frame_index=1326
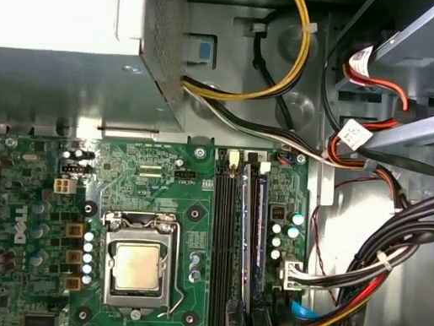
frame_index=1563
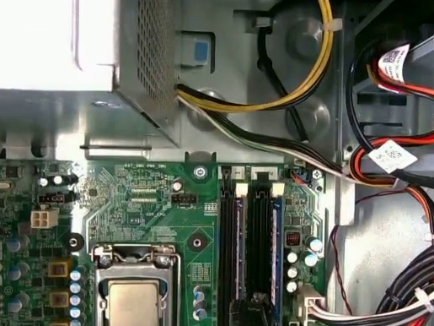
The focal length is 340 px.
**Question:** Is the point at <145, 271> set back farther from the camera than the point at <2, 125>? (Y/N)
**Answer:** Y.

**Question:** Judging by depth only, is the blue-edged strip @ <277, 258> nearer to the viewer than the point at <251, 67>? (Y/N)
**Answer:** Y.

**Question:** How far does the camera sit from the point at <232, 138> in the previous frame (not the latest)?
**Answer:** 25.0cm.

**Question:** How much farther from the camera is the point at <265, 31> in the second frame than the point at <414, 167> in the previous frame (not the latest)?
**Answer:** 4.4cm.

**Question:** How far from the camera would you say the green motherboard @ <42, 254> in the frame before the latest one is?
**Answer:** 23.1cm.

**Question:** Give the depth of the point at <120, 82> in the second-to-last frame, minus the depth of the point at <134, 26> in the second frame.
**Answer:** 4.9cm.

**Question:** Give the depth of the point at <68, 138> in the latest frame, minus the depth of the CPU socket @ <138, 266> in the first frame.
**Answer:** -5.2cm.

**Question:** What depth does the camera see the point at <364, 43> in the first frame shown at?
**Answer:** 18.4cm.

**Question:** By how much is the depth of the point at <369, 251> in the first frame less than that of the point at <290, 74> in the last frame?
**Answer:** 2.9cm.

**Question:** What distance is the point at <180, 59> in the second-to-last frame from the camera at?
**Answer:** 20.8cm.

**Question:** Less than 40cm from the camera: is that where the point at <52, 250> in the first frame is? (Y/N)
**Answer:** Y.

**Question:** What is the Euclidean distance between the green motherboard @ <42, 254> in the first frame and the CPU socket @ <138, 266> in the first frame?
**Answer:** 6.8cm.

